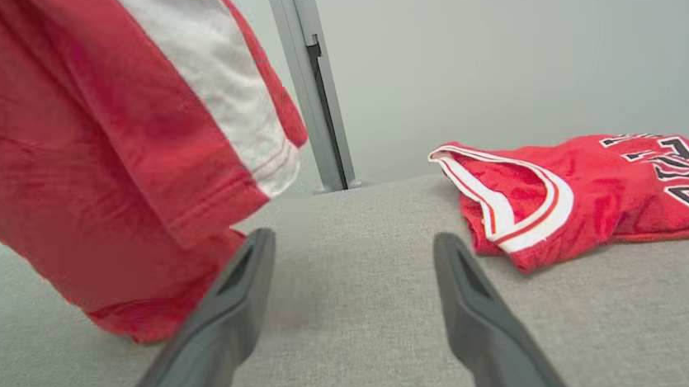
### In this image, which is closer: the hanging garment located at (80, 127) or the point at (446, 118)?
The hanging garment located at (80, 127)

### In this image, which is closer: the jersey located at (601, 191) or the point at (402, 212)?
The jersey located at (601, 191)

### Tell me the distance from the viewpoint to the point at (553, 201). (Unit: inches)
About 10.8 in

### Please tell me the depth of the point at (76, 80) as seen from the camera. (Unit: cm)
About 18.3 cm

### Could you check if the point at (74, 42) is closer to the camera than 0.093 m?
No

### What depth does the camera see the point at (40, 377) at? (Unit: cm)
About 27.5 cm

